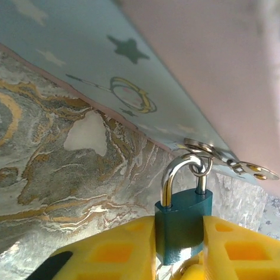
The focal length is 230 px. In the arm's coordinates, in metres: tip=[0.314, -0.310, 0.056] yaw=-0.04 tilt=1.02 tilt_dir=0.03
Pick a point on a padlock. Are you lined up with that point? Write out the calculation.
Padlock: at (181, 219)
Spot straight below the gripper: (178, 229)
Offset right in the image ≈ -0.003 m
Offset up in the image ≈ 0.009 m
Image right, in the arm's axes = (cos(yaw), sin(yaw)) = (cos(-0.04), sin(-0.04)) = (0.999, -0.040)
Image up, in the arm's axes = (-sin(yaw), cos(yaw)) = (0.040, 0.999)
Move = offset right × image right + offset up × image up = -0.003 × (0.999, -0.040) + 0.009 × (0.040, 0.999) = (-0.003, 0.009) m
Target = tip + move = (0.314, -0.310) + (-0.003, 0.009) = (0.311, -0.301) m
Distance to move = √((-0.003)² + 0.009²) = 0.009 m
Lined up (within 0.02 m)? 0.009 < 0.02, so yes
